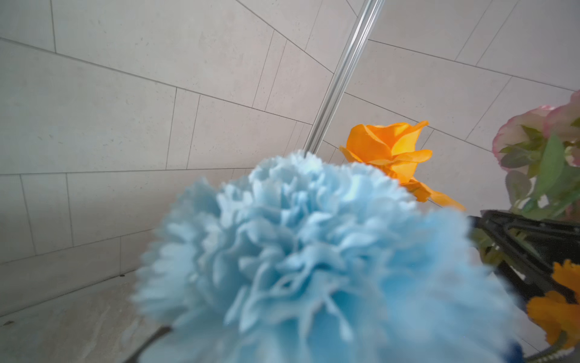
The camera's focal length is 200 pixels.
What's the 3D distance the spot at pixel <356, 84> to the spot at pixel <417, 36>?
15.3cm.

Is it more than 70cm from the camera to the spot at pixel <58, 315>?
Nope.

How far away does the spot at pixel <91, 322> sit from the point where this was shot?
29.5cm.

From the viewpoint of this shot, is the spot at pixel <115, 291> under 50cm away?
Yep.

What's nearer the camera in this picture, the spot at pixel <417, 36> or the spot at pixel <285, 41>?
The spot at pixel <285, 41>.

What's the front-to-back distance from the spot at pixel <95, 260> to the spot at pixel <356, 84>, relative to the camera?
21.8cm.

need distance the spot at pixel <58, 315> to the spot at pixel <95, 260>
7.5cm.

